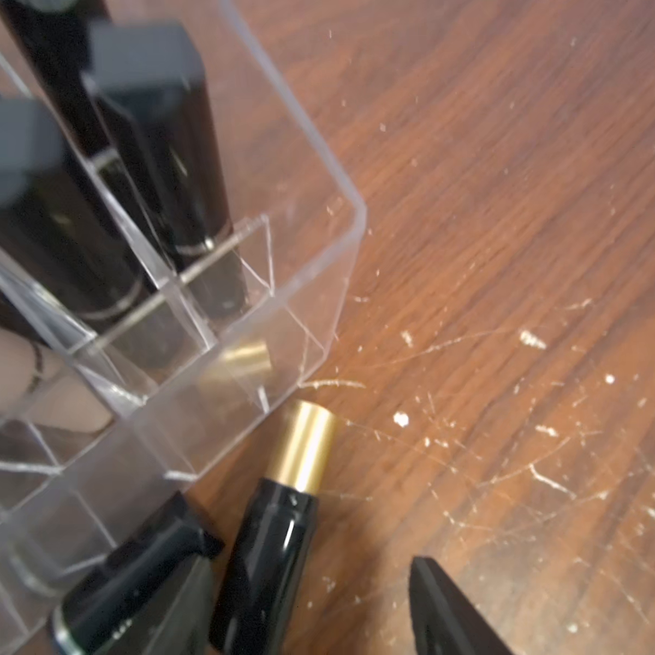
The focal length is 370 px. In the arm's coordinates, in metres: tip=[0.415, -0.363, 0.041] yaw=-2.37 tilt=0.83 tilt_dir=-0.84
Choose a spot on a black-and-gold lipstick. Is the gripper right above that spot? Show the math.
Black-and-gold lipstick: at (269, 551)
Spot straight below the gripper: (305, 564)
Offset right in the picture ≈ -0.009 m
Offset up in the picture ≈ 0.003 m
Picture right, in the arm's axes = (cos(yaw), sin(yaw)) = (cos(-2.37), sin(-2.37)) = (-0.717, -0.697)
Picture up, in the arm's axes = (-sin(yaw), cos(yaw)) = (0.697, -0.717)
Move = offset right · picture right + offset up · picture up = -0.009 · (-0.717, -0.697) + 0.003 · (0.697, -0.717) = (0.009, 0.004) m
Goal = tip + move = (0.415, -0.363) + (0.009, 0.004) = (0.424, -0.359) m
Distance to move = √(0.009² + 0.004²) = 0.010 m
Lined up (within 0.02 m)? 0.010 < 0.02, so yes
